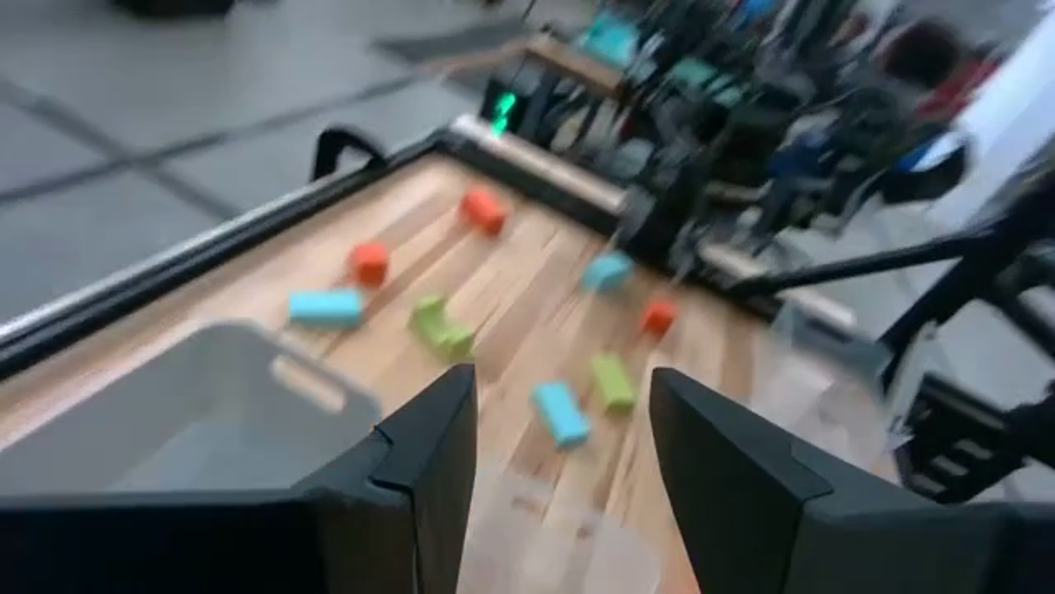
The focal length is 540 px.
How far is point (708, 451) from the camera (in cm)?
8.0
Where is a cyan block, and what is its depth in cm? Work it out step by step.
Location: (332, 307)
Endpoints: (289, 307), (361, 307)
Size in pixels = 361 - 289 = 72 px
Real size ≈ 6.2 cm
Depth = focal length * real size / size in pixels = 540 * 6.2 / 72 = 46.5 cm
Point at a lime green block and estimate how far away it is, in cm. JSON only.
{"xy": [610, 372], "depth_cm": 55.4}
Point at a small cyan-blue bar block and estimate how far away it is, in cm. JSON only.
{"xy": [605, 273], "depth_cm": 67.3}
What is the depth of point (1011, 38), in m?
3.338
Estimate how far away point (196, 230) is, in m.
1.769
